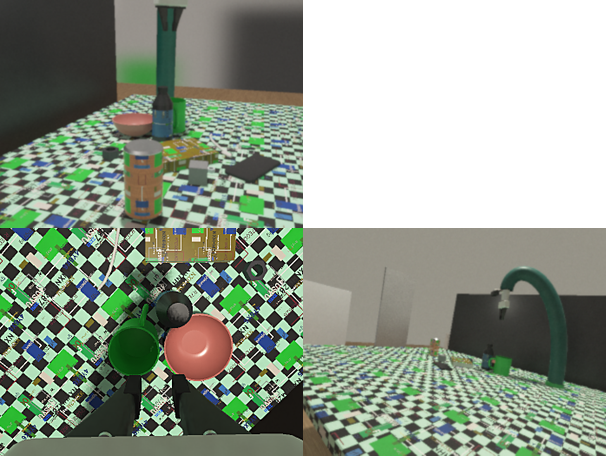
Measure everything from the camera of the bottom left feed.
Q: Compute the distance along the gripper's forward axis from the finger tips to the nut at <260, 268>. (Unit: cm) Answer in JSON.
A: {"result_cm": 29.6}
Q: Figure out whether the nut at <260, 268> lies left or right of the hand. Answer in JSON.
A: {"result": "right"}
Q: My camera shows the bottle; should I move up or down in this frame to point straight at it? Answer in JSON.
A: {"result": "up"}
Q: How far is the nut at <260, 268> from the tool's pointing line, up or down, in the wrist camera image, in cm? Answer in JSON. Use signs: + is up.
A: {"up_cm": 11.0}
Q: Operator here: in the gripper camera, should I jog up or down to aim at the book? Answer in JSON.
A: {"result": "up"}
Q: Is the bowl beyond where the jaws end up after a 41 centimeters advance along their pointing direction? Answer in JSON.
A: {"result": false}
